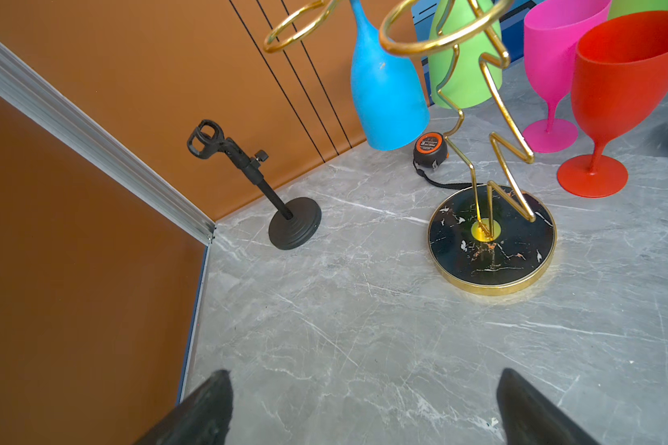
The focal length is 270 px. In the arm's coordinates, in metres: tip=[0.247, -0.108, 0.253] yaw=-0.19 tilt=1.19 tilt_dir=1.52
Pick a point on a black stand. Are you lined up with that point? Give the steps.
Black stand: pixel (295, 221)
Going straight down, the gripper lands at: (448, 442)
Offset right in the picture ≈ -0.217 m
Offset up in the picture ≈ 0.320 m
Picture right, in the arm's axes = (cos(yaw), sin(yaw)) = (cos(-0.19), sin(-0.19)) = (0.982, -0.189)
Picture up, in the arm's axes = (-sin(yaw), cos(yaw)) = (0.189, 0.982)
Move = offset right · picture right + offset up · picture up = -0.217 · (0.982, -0.189) + 0.320 · (0.189, 0.982) = (-0.153, 0.355) m
Target = tip + move = (0.247, -0.108) + (-0.153, 0.355) = (0.094, 0.247) m
Length of the move = √((-0.153)² + 0.355²) = 0.387 m
Lined up (within 0.02 m)? 0.387 ≥ 0.02, so no
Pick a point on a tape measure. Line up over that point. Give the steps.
Tape measure: pixel (430, 148)
Going straight down, the gripper lands at: (448, 442)
Offset right in the picture ≈ 0.048 m, ignoring height (the point only appears left of the landing spot because of the viewpoint)
Offset up in the picture ≈ 0.374 m
Picture right, in the arm's axes = (cos(yaw), sin(yaw)) = (cos(-0.19), sin(-0.19)) = (0.982, -0.189)
Picture up, in the arm's axes = (-sin(yaw), cos(yaw)) = (0.189, 0.982)
Move = offset right · picture right + offset up · picture up = 0.048 · (0.982, -0.189) + 0.374 · (0.189, 0.982) = (0.118, 0.358) m
Target = tip + move = (0.247, -0.108) + (0.118, 0.358) = (0.365, 0.250) m
Length of the move = √(0.118² + 0.358²) = 0.377 m
Lined up before moving (within 0.02 m)? 0.377 ≥ 0.02, so no
